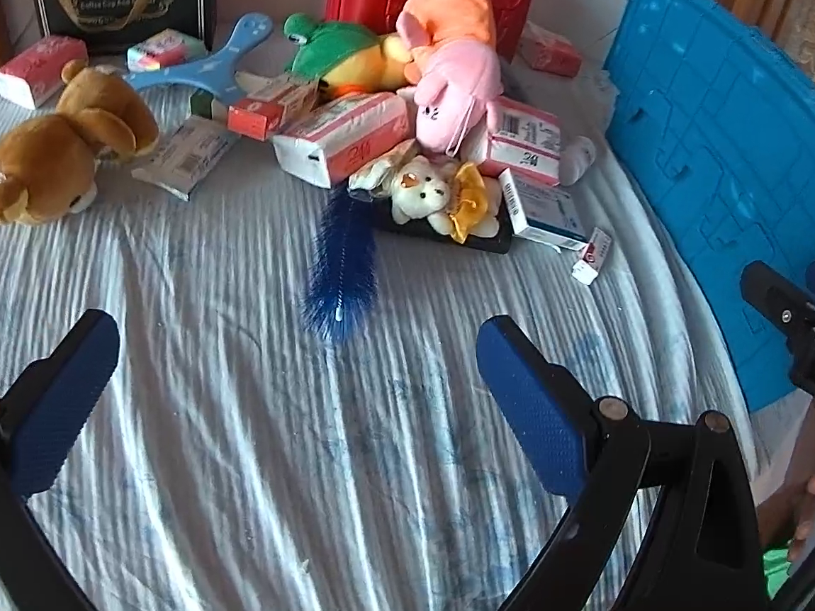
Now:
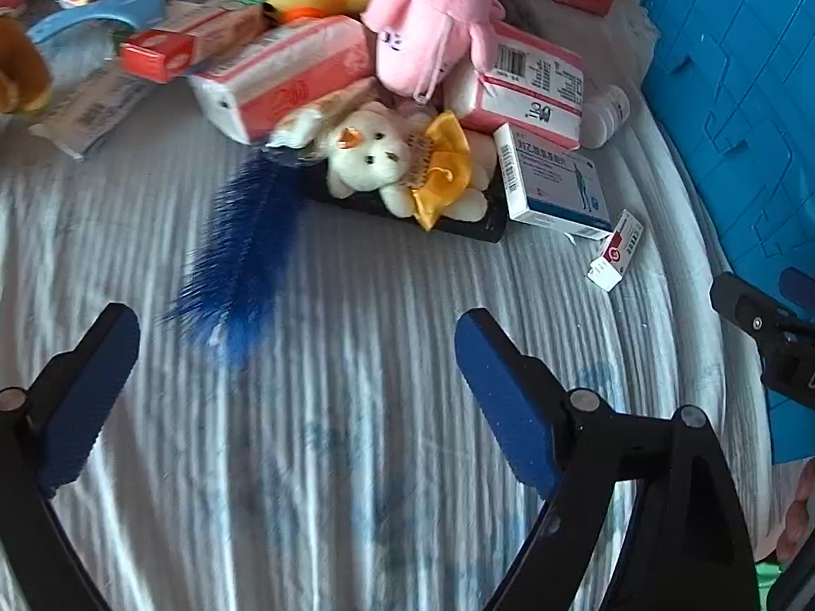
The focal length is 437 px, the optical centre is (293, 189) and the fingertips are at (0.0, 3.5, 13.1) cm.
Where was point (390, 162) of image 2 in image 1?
[438, 196]
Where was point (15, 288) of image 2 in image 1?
[140, 301]
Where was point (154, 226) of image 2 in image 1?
[257, 249]
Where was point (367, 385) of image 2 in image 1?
[432, 352]
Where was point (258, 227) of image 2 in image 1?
[349, 244]
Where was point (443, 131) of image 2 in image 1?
[467, 175]
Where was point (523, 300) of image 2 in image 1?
[528, 293]
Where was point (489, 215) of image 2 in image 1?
[500, 232]
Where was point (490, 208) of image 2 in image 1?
[501, 228]
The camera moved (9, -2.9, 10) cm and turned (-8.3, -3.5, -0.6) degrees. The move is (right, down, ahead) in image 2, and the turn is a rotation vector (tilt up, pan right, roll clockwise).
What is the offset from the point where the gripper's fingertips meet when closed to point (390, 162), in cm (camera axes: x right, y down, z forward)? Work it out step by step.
Match in image 1: (438, 196)
Lens distortion: too large to triangulate
Depth ≈ 25.3 cm
Right of the camera ≈ 5.8 cm
Down from the camera ≈ -1.6 cm
From the fingertips = (right, down, depth) - fingertips = (5.8, -1.6, 25.3) - (0.0, 3.5, 13.1) = (5.8, -5.1, 12.2) cm
Would the fingertips close on that exact spot? no
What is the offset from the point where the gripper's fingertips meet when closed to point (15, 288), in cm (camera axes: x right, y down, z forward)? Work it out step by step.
Match in image 1: (140, 301)
Lens distortion: too large to triangulate
Depth ≈ 26.1 cm
Right of the camera ≈ -19.8 cm
Down from the camera ≈ 7.1 cm
From the fingertips = (right, down, depth) - fingertips = (-19.8, 7.1, 26.1) - (0.0, 3.5, 13.1) = (-19.8, 3.6, 13.0) cm
Would the fingertips close on that exact spot? no
